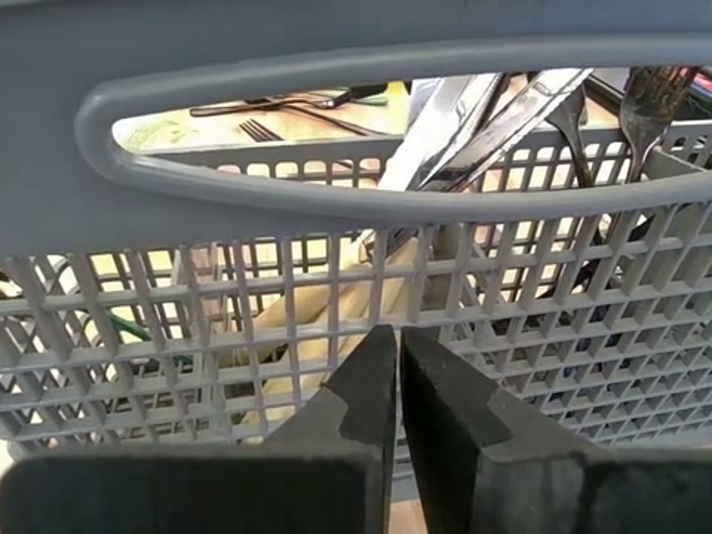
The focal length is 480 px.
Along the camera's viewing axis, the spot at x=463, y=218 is 106 millimetres out.
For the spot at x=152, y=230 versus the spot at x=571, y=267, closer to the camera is the spot at x=152, y=230.
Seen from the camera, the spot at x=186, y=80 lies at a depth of 79 millimetres.
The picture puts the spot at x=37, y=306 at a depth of 109 millimetres.
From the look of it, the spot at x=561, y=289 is 140 millimetres from the camera.
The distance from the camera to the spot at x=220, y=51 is 79 millimetres.
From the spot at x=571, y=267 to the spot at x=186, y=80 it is 110 millimetres.
